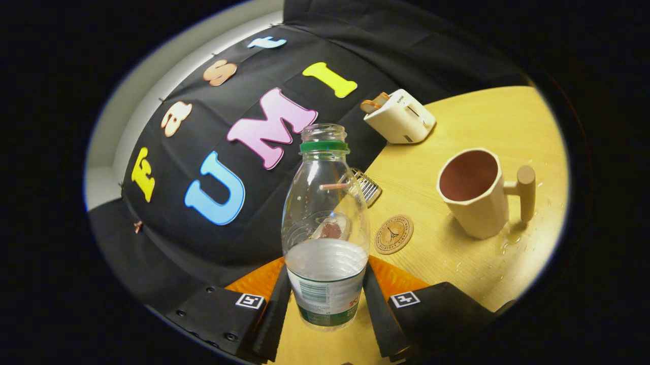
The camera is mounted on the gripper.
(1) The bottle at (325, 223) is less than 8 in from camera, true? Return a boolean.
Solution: True
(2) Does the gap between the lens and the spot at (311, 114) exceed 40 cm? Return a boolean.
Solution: True
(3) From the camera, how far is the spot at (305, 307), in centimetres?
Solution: Approximately 9.7 cm.
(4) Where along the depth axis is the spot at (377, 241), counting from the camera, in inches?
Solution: Approximately 13.0 in.
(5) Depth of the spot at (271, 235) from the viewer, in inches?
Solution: Approximately 26.4 in.
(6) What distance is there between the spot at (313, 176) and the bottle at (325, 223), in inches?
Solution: Approximately 1.3 in.
